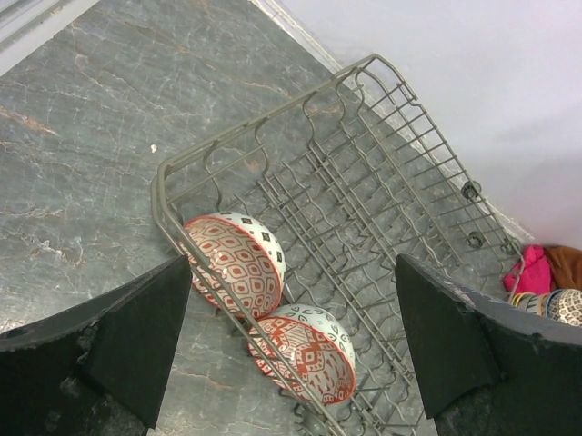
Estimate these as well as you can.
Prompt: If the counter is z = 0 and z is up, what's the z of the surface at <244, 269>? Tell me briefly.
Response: It's 0.054 m up.

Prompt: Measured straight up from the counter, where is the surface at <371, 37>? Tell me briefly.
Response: It's 0.087 m up.

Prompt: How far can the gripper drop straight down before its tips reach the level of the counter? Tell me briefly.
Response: The tips are 0.259 m up.

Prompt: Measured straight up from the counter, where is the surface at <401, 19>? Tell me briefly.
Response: Its height is 0.138 m.

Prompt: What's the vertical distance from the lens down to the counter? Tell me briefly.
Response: The camera is at 0.384 m.

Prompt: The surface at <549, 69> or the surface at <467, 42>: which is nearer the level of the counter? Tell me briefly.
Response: The surface at <467, 42> is lower.

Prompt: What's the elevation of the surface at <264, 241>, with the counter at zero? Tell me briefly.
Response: Its height is 0.113 m.

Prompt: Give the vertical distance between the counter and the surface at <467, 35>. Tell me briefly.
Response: Its height is 0.190 m.

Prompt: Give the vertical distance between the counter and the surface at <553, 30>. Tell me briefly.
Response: It's 0.268 m up.

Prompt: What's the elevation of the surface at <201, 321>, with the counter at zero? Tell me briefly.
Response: Its height is 0.000 m.

